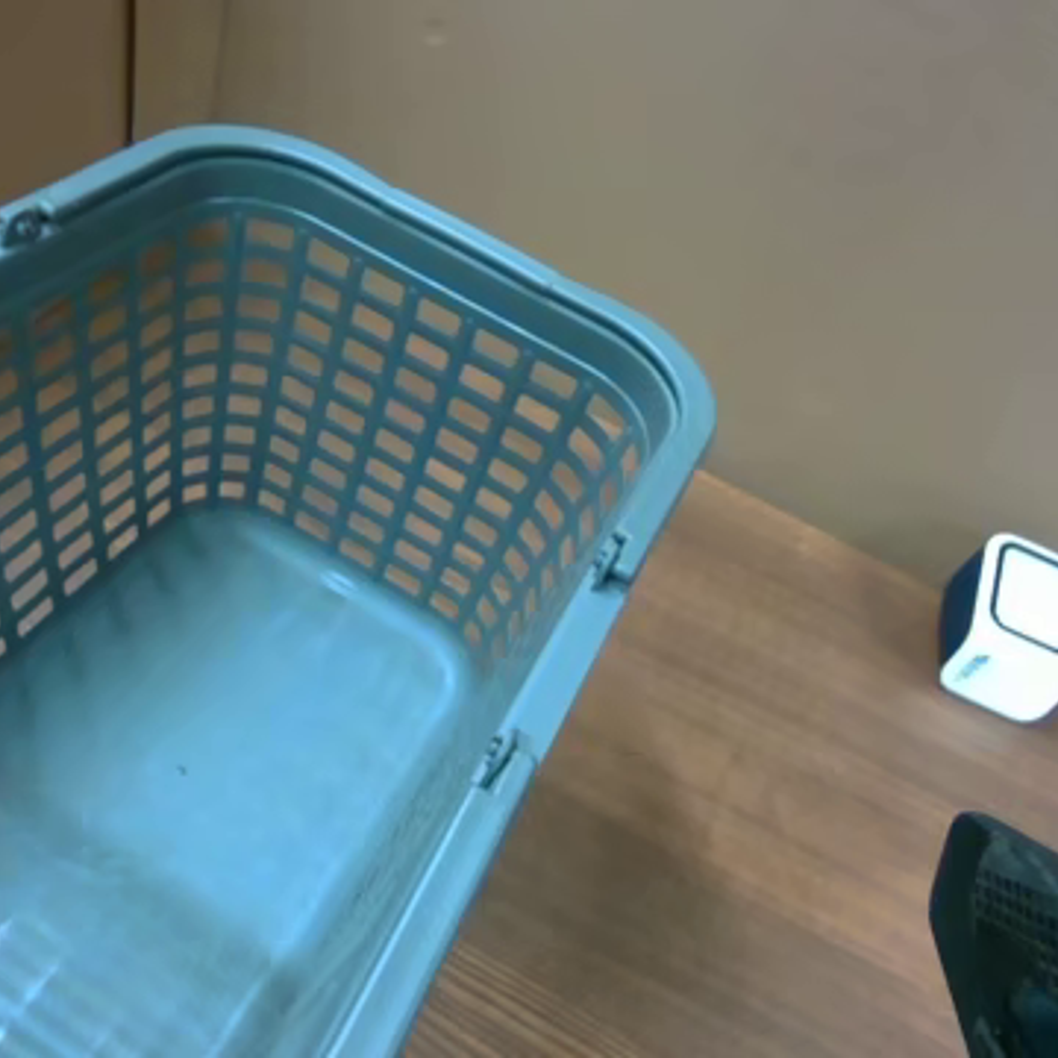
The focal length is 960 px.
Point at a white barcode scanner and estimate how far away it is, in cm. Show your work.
Pixel: (1018, 603)
Edge pixels: (981, 703), (1049, 550)
Apparent size = sqrt((1049 - 981)**2 + (703 - 550)**2) = 167 px
Actual size ~ 13.9 cm
Distance = focal length * actual size / apparent size = 960 * 13.9 / 167 = 79.9 cm
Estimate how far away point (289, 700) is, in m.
0.57
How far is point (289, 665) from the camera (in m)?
0.58
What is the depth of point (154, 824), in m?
0.50
